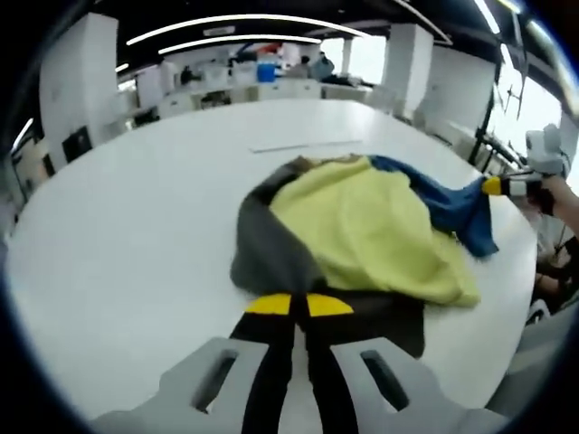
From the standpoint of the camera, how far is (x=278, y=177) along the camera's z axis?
0.281 m

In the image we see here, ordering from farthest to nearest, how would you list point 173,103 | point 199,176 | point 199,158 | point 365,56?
point 365,56
point 173,103
point 199,158
point 199,176

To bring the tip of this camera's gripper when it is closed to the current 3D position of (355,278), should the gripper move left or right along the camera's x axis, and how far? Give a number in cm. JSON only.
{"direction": "right", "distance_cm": 5.6}

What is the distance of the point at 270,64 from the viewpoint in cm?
180.8

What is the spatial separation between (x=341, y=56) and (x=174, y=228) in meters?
6.473

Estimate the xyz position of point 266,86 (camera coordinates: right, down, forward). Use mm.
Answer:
(-337, -1422, 1826)

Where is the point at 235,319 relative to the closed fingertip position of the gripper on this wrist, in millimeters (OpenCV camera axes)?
(-50, 44, 20)

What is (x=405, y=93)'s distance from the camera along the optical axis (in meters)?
3.066

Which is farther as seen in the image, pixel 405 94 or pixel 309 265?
pixel 405 94

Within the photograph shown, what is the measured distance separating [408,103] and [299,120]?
4.029m

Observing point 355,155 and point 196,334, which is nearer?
point 196,334

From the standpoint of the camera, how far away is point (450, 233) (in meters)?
0.223

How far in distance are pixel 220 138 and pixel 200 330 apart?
43.7 cm

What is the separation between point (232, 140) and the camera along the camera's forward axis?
429 mm

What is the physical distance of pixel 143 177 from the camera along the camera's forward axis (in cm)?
30.6

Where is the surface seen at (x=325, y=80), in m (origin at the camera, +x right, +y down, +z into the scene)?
(0.409, -1.862, 2.232)

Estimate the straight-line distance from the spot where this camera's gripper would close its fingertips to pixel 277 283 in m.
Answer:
0.012

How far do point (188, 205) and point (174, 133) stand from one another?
437 millimetres

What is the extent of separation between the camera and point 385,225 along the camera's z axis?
186 mm

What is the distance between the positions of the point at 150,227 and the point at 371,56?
599.9 cm

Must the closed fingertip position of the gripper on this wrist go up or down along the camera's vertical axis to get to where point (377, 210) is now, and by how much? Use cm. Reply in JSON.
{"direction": "up", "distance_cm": 5.3}

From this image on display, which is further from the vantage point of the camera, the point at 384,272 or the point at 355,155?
the point at 355,155

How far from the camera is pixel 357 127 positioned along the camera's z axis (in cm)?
56.8

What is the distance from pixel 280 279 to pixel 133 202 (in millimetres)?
309

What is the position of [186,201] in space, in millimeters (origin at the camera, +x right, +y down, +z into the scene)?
(-165, -16, 257)

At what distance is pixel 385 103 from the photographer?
2067mm

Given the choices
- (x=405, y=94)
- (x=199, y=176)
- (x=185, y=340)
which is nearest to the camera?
(x=185, y=340)
